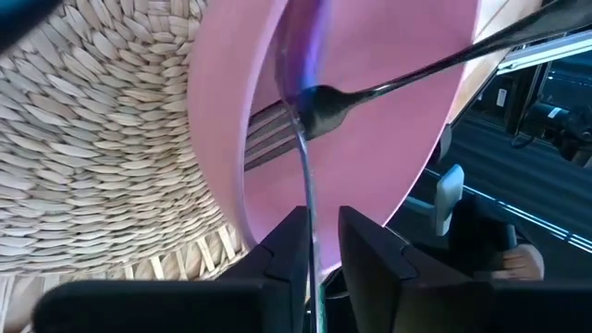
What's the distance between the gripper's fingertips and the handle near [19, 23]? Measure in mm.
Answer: 117 mm
